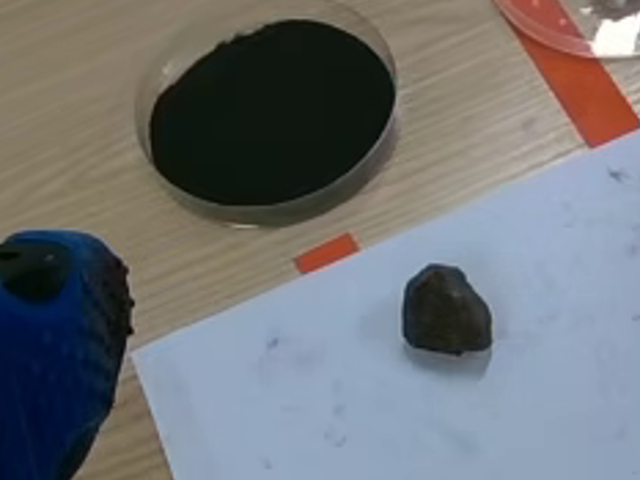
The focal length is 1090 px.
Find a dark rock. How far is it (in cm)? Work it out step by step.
Position in the image: (446, 319)
Edge pixels: (402, 309), (490, 309)
Apparent size = 490 - 402 = 88 px
Real size ≈ 2.6 cm
Distance from the camera = focal length * real size / apparent size = 1090 * 2.6 / 88 = 32.2 cm
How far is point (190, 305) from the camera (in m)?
0.342
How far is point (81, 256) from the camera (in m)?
0.107
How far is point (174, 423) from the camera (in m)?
0.323
